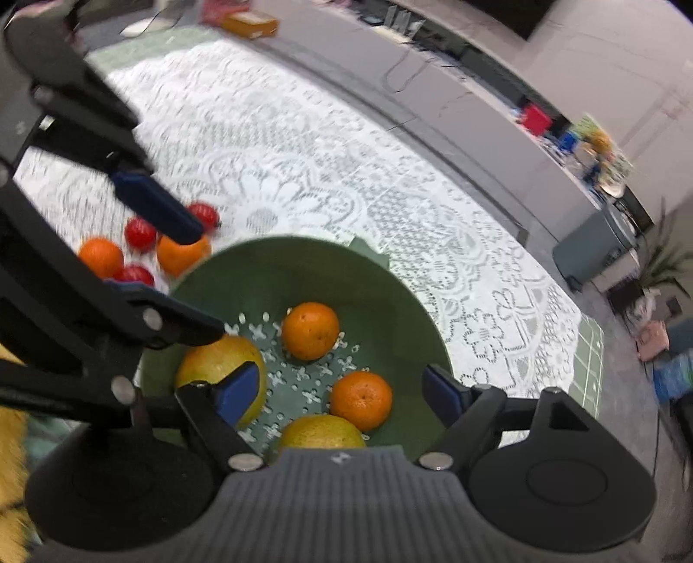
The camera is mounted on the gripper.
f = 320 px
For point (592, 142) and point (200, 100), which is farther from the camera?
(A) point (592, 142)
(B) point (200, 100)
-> A
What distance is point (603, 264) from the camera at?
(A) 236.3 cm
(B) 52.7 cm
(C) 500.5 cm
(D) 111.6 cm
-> D
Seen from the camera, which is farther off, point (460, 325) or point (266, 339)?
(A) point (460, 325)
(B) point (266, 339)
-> A
